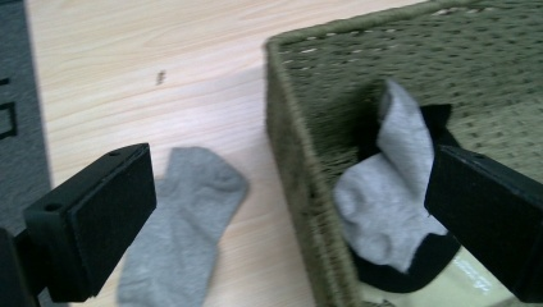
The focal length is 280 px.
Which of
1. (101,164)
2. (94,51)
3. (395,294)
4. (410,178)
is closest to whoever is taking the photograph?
(101,164)

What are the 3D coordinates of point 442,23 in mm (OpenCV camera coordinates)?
(107, -81, 172)

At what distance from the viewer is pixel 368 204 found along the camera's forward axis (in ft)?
0.609

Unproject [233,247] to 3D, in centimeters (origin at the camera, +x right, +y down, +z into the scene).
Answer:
(-3.2, 7.9, 23.3)

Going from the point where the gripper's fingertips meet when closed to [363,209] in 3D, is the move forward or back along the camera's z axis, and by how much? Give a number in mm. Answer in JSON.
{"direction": "forward", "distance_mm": 75}

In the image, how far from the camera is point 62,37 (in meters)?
0.273

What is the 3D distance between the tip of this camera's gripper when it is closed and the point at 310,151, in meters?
0.021

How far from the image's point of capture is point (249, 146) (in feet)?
0.831

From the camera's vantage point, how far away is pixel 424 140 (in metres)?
0.175

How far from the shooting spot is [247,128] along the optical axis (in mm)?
257

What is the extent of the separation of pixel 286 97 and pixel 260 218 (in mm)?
133

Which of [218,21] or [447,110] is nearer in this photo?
[447,110]

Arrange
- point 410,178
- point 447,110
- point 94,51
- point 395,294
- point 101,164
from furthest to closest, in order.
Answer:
point 94,51, point 447,110, point 395,294, point 410,178, point 101,164

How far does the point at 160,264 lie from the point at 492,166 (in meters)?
0.232

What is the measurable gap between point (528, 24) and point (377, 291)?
230 millimetres

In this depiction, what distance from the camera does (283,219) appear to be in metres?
0.240

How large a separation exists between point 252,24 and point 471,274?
29.3 centimetres

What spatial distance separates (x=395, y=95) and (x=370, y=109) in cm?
7.8

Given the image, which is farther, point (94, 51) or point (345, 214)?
point (94, 51)

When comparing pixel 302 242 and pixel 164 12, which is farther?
pixel 164 12

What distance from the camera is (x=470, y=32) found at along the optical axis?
19.4cm

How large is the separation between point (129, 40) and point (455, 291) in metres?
0.362

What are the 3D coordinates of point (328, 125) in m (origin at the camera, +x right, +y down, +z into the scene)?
(0.052, -0.025, 0.254)

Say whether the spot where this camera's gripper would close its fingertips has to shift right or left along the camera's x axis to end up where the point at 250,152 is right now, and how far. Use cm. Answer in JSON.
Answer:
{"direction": "left", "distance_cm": 2.9}

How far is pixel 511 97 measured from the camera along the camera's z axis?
26.9 centimetres

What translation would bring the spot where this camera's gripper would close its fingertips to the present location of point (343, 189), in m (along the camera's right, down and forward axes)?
(0.041, 0.023, 0.084)

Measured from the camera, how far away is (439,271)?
0.203 meters
